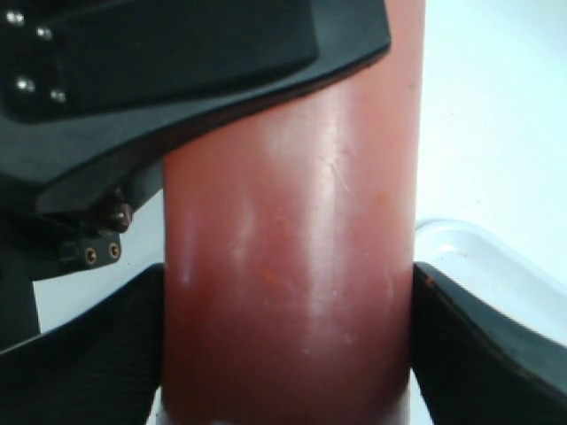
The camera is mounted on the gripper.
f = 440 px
planar end effector move to the bottle at (292,265): right by 0.000 m and up by 0.030 m
